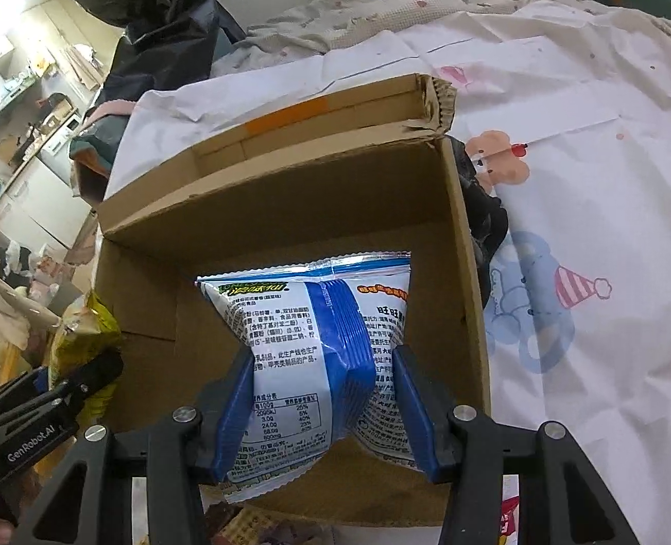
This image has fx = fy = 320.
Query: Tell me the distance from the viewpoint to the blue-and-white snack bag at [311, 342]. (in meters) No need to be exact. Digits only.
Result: 0.11
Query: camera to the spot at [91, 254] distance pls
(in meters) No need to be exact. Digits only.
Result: 1.75
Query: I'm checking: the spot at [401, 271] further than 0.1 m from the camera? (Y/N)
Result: Y
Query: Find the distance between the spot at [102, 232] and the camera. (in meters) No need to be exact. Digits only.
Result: 0.23
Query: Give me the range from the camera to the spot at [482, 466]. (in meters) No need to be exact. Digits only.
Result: 0.06
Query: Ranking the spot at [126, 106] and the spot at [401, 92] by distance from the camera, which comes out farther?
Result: spot at [126, 106]
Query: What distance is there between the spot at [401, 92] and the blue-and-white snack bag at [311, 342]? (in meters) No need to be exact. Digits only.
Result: 0.28
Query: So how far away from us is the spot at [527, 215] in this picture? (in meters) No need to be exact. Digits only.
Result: 0.25
